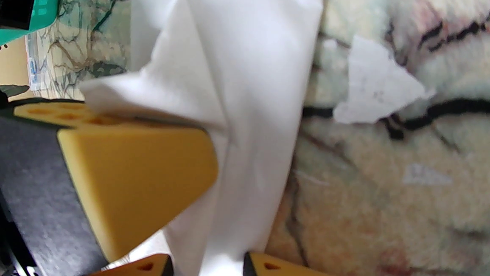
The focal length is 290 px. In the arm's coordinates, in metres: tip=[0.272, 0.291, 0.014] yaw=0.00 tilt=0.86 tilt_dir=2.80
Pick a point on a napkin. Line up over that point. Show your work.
Napkin: at (222, 46)
Going straight down, the gripper lands at: (217, 243)
Error right in the picture ≈ 0.003 m
Error up in the picture ≈ 0.066 m
Picture right, in the arm's axes = (cos(yaw), sin(yaw)) = (cos(0.00), sin(0.00)) = (1.000, 0.000)
Picture up, in the arm's axes = (-sin(yaw), cos(yaw)) = (0.000, 1.000)
Move = error right × picture right + error up × picture up = 0.003 × (1.000, 0.000) + 0.066 × (0.000, 1.000) = (0.003, 0.066) m
New position = tip + move = (0.272, 0.291) + (0.003, 0.066) = (0.275, 0.357) m
Length of the move = √(0.003² + 0.066²) = 0.066 m
Lined up already (within 0.02 m)? 0.066 ≥ 0.02, so no
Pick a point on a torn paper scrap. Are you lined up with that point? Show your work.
Torn paper scrap: at (381, 87)
Going straight down, the gripper lands at: (217, 243)
Error right in the picture ≈ 0.041 m
Error up in the picture ≈ 0.058 m
Picture right, in the arm's axes = (cos(yaw), sin(yaw)) = (cos(0.00), sin(0.00)) = (1.000, 0.000)
Picture up, in the arm's axes = (-sin(yaw), cos(yaw)) = (0.000, 1.000)
Move = error right × picture right + error up × picture up = 0.041 × (1.000, 0.000) + 0.058 × (0.000, 1.000) = (0.041, 0.058) m
New position = tip + move = (0.272, 0.291) + (0.041, 0.058) = (0.313, 0.349) m
Length of the move = √(0.041² + 0.058²) = 0.071 m
Lined up (within 0.02 m)? 0.071 ≥ 0.02, so no
